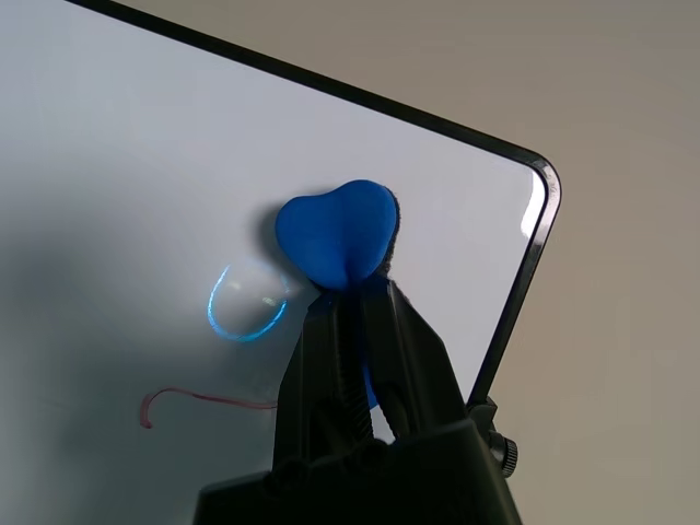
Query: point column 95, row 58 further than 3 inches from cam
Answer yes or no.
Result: Yes.
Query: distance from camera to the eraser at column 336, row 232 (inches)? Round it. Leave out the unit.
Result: 5
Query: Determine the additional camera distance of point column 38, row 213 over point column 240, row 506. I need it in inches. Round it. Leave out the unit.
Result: 4
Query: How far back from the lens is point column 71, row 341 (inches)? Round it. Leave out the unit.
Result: 7
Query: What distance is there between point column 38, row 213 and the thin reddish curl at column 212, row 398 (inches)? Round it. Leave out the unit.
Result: 4
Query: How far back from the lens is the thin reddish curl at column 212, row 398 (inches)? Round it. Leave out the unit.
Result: 7
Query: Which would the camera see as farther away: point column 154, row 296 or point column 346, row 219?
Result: point column 154, row 296
